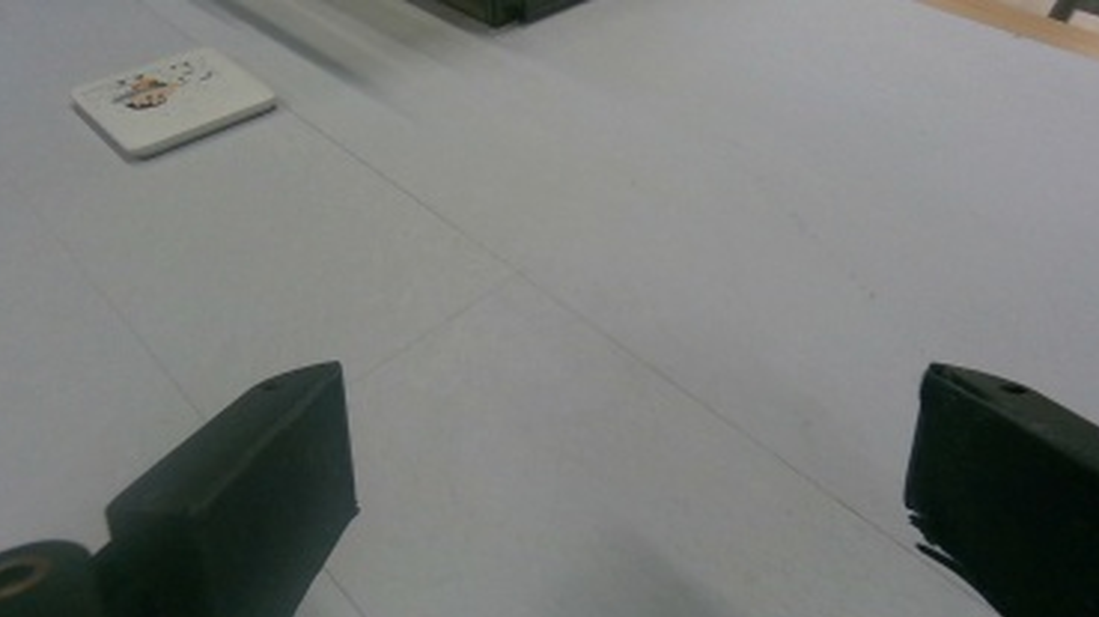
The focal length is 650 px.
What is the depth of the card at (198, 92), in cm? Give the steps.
True span ≈ 5.9 cm
Edge pixels: (96, 127), (255, 74)
Span in pixels = √((255 - 96)² + (127 - 74)²) = 168 px
Depth = focal length × true span / span in pixels = 650 × 5.9 / 168 = 22.8 cm
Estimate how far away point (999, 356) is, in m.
0.184
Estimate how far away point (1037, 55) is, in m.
0.303
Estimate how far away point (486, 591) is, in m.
0.136
